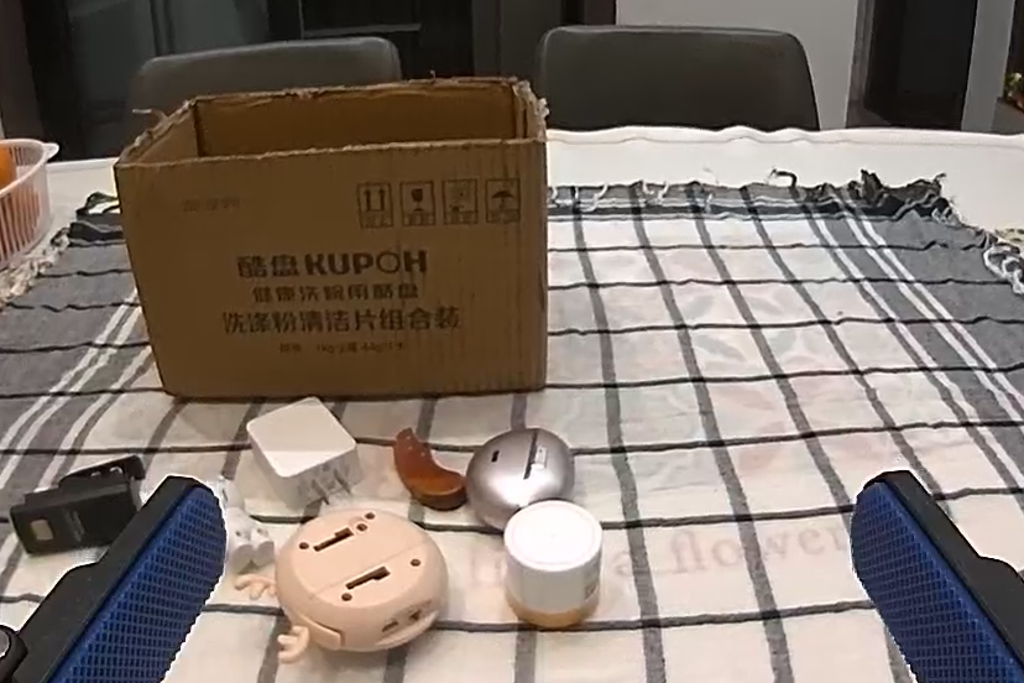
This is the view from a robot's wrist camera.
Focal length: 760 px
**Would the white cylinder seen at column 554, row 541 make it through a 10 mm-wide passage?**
no

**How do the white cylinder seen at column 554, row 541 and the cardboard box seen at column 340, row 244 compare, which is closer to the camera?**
the white cylinder

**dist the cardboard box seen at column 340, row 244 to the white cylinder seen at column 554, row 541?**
roughly 18.7 cm

